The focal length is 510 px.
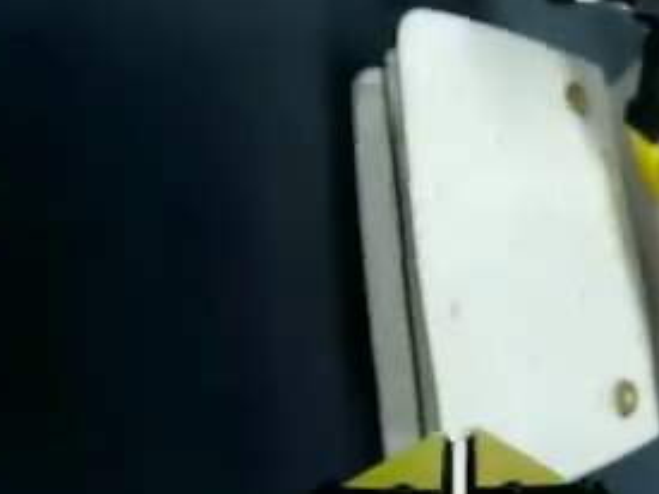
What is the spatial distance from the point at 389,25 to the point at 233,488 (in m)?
0.24

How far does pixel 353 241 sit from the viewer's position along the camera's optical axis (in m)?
0.23

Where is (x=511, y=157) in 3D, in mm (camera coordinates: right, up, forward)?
(74, 38, 199)

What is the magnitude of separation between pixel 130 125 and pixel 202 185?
38mm

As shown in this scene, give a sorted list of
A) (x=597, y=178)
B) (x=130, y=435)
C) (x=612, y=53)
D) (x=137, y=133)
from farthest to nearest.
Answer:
1. (x=612, y=53)
2. (x=597, y=178)
3. (x=137, y=133)
4. (x=130, y=435)

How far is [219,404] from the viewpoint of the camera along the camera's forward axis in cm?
18.4

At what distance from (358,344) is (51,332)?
0.418 feet

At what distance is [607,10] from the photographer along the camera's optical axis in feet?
1.44

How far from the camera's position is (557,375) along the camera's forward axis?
18.6 cm

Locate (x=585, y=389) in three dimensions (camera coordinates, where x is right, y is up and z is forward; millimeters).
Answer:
(106, -62, 191)

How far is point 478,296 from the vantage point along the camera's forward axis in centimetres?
17.8

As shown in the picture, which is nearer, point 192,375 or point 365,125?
point 192,375

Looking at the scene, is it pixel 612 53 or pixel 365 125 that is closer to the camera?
pixel 365 125

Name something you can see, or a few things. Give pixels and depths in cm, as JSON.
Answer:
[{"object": "bag", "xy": [504, 233], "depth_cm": 18.9}]

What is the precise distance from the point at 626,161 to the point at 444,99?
4.79 inches

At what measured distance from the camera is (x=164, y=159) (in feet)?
0.63

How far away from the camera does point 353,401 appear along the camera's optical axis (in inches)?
8.37

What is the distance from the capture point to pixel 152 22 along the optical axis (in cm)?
19.5
